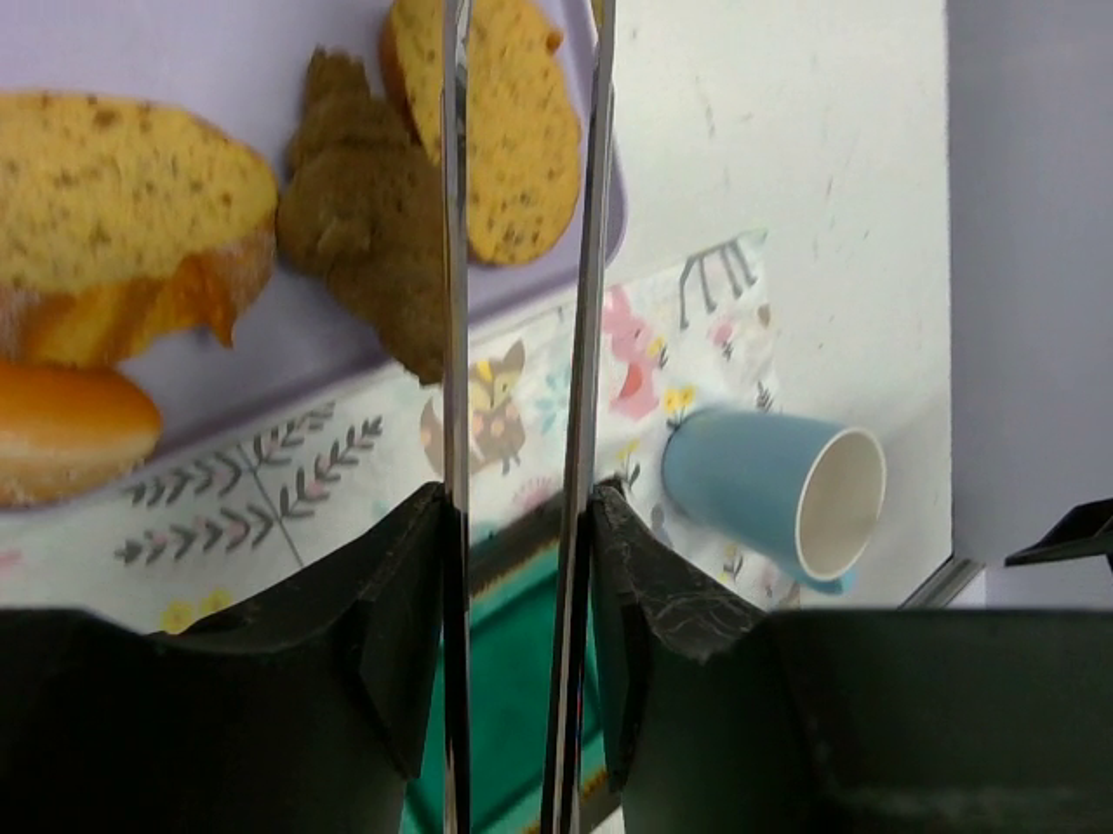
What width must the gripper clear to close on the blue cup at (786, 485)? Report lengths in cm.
7.4 cm

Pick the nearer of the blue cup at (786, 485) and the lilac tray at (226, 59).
the lilac tray

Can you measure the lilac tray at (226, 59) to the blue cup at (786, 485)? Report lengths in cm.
29.7 cm

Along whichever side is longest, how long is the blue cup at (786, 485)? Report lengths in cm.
12.1 cm

